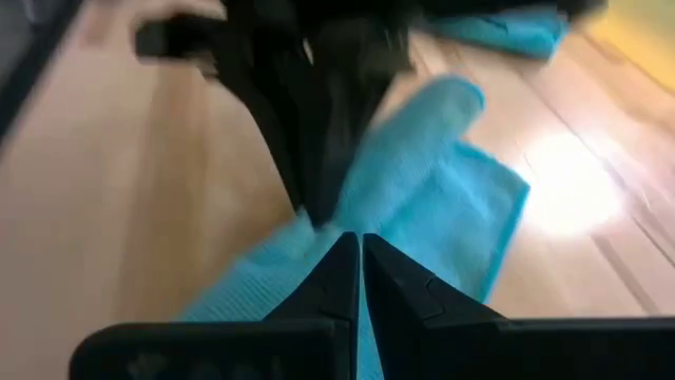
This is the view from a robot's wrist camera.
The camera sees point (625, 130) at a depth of 29.7 centimeters.
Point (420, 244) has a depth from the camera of 17.1 centimeters.
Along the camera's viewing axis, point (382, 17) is 11.3 centimeters out.
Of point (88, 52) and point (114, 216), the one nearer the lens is point (114, 216).
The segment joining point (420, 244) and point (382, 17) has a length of 10.6 centimeters.
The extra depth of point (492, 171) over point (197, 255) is 6.4 centimeters.
